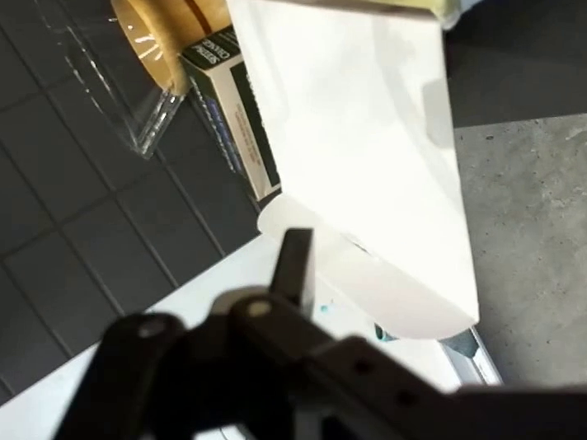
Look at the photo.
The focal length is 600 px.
the depth at the spot at pixel column 284, row 297? Use a full sentence. Answer: The distance between the lens and the spot at pixel column 284, row 297 is 0.125 m.
Ranking the small carton at column 235, row 116 and the spot at pixel column 50, row 73 by distance from the camera, which comes out farther? Use a full sentence. Answer: Between the small carton at column 235, row 116 and the spot at pixel column 50, row 73, the more distant from the lens is the spot at pixel column 50, row 73.
How distant is the small carton at column 235, row 116 from the spot at pixel column 21, row 119? Use a full sentence. Answer: The straight-line distance between the spot at pixel column 21, row 119 and the small carton at column 235, row 116 is 0.236 m.
How much distance separates the camera from the spot at pixel column 528, row 23? Use a full sentence. Answer: The z-distance from the camera to the spot at pixel column 528, row 23 is 0.348 m.
If I'm looking through this camera, how far away is the spot at pixel column 475, row 206? Use a full sentence. Answer: The distance from the camera to the spot at pixel column 475, row 206 comes out to 0.833 m.
What is the direct line distance between the spot at pixel column 475, row 206 and the spot at pixel column 50, row 73? Use a full sentence. Answer: The actual distance between the spot at pixel column 475, row 206 and the spot at pixel column 50, row 73 is close to 0.564 m.
Could you check if the spot at pixel column 11, row 197 is closer to the camera than 0.8 m? Answer: yes
